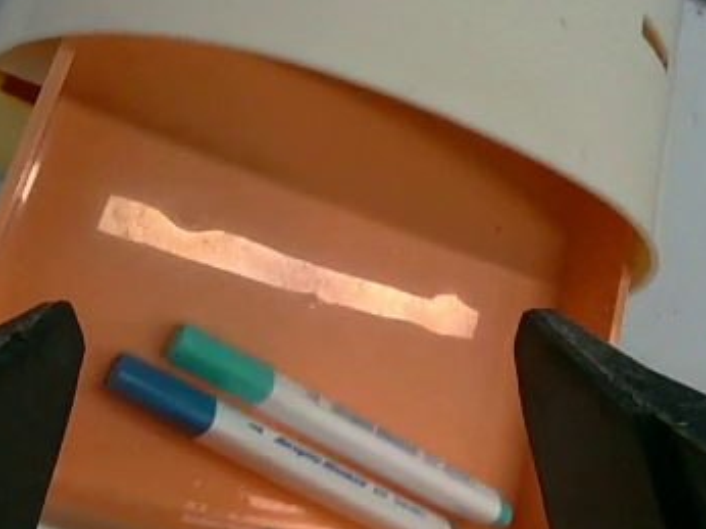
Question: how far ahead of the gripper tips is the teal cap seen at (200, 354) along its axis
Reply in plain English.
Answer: In the pointing direction, the distance still to close between the jaws and the teal cap seen at (200, 354) is 3.2 cm.

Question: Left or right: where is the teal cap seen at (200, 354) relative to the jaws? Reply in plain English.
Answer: The teal cap seen at (200, 354) lies to the gripper's left.

